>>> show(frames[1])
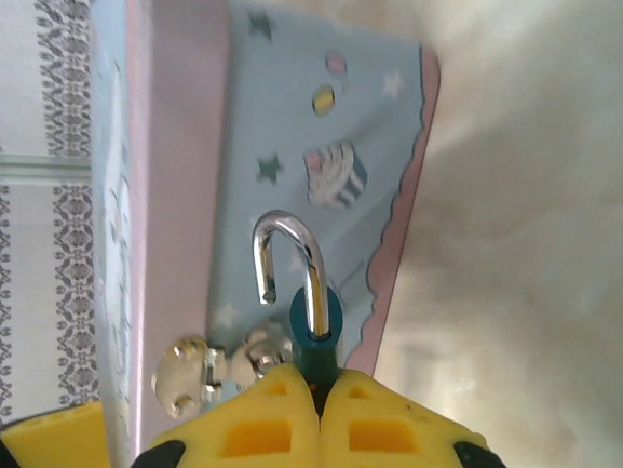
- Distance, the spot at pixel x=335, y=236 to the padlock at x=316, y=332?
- Around 3.2 cm.
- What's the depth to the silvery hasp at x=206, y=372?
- I'd say 10.3 cm.
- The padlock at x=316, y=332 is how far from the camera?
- Looks like 8.5 cm.
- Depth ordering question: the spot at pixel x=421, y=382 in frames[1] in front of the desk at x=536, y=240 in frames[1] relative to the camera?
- no
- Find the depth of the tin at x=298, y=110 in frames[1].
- It's about 9.2 cm away.
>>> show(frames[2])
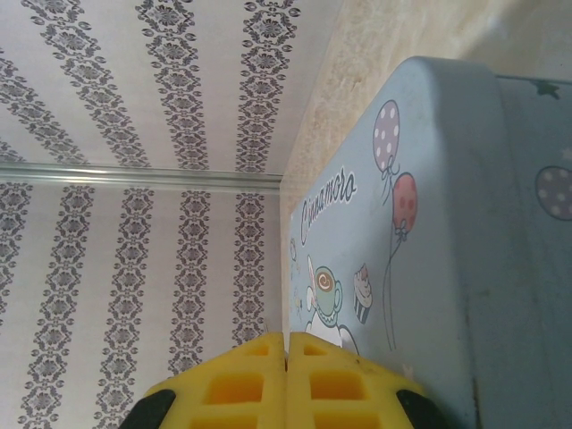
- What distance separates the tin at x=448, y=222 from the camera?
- I'd estimate 6.6 cm.
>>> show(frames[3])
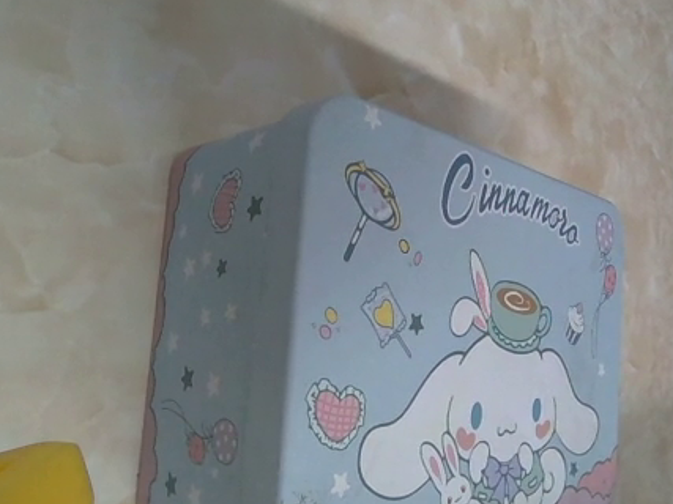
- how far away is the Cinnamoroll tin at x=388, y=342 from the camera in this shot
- It's about 16.2 cm away.
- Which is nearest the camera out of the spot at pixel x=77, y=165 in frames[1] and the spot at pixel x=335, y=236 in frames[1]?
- The spot at pixel x=335, y=236 in frames[1] is closer to the camera.
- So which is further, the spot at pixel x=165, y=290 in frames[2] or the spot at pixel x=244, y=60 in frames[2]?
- It's the spot at pixel x=165, y=290 in frames[2].
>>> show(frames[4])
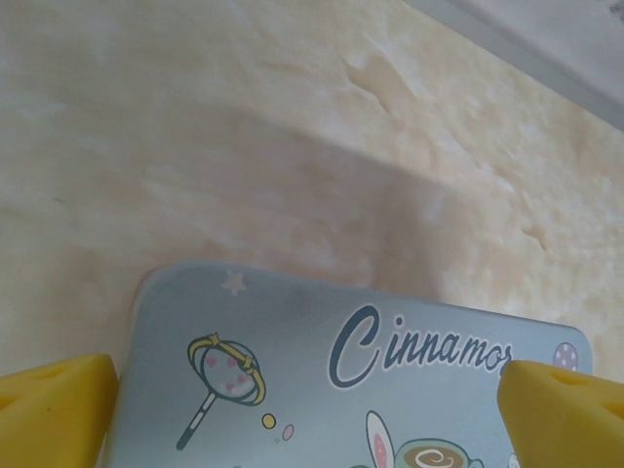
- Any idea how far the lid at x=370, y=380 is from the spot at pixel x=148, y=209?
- Straight line: 10.9 cm.
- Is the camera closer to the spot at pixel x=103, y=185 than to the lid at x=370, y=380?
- no
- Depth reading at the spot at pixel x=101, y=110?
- The spot at pixel x=101, y=110 sits about 15.0 cm away.
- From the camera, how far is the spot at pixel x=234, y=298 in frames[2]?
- Maybe 80.4 cm.
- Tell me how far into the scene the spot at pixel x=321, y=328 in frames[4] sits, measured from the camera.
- That's 10.2 cm.
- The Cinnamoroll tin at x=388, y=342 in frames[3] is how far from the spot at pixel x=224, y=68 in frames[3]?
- Close to 11.8 cm.
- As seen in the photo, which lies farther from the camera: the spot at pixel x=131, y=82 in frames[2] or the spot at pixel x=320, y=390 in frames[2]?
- The spot at pixel x=131, y=82 in frames[2], by depth.
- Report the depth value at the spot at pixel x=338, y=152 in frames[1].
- 10.1 cm, roughly.
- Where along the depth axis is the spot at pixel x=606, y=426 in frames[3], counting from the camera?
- Somewhere near 24.2 cm.
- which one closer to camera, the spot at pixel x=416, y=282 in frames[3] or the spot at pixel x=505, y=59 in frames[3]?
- The spot at pixel x=416, y=282 in frames[3] is closest.
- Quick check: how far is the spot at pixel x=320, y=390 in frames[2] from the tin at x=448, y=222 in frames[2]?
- Around 4.2 cm, point to point.
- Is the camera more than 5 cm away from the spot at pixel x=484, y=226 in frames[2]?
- yes
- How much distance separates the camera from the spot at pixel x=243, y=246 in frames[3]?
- It's 16.5 cm away.
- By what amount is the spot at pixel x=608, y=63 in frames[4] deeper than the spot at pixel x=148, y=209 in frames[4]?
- by 14.9 cm
